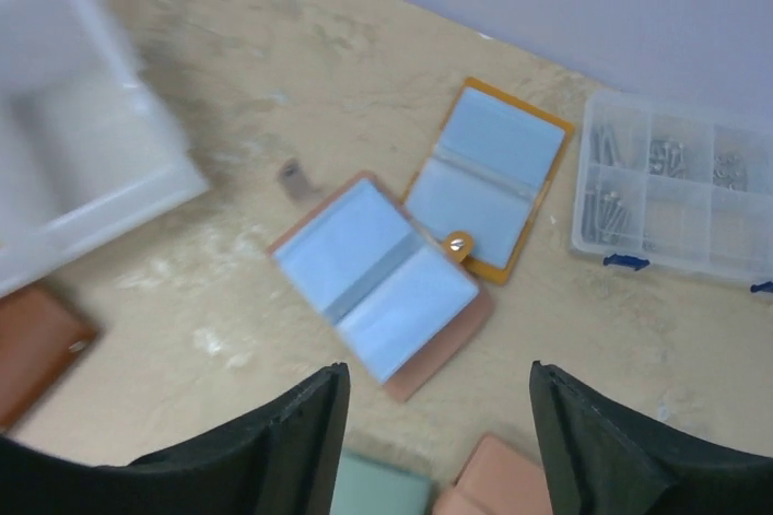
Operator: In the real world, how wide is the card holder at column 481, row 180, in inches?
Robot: Something like 3.8in.
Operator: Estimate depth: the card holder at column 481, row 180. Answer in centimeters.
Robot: About 38.9cm from the camera.
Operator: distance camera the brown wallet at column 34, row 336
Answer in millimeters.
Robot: I'd say 327mm.
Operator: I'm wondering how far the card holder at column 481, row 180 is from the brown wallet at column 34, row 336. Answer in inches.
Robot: Best guess: 13.5in.
